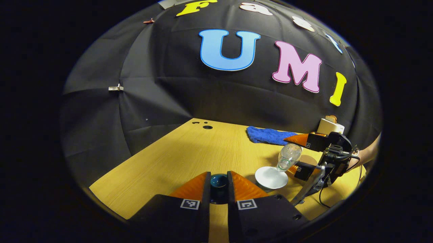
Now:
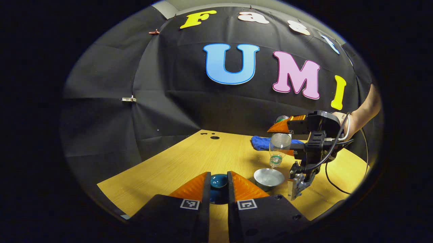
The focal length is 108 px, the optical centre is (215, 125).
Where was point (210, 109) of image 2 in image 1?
[203, 97]
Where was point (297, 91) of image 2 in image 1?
[297, 83]
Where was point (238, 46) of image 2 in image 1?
[237, 32]
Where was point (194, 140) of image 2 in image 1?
[185, 130]
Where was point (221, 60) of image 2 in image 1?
[217, 45]
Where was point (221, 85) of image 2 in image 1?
[216, 71]
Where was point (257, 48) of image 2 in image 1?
[258, 36]
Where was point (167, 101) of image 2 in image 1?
[157, 88]
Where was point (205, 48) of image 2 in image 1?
[201, 33]
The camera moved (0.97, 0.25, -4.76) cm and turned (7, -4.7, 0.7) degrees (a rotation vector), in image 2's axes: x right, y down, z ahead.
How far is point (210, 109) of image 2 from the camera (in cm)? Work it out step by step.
Same point in image 1: (203, 97)
Lens distortion: too large to triangulate
Depth by eye ≈ 67.9 cm
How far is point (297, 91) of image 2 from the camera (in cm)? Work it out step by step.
Same point in image 1: (297, 83)
Lens distortion: too large to triangulate
Depth by eye ≈ 47.7 cm
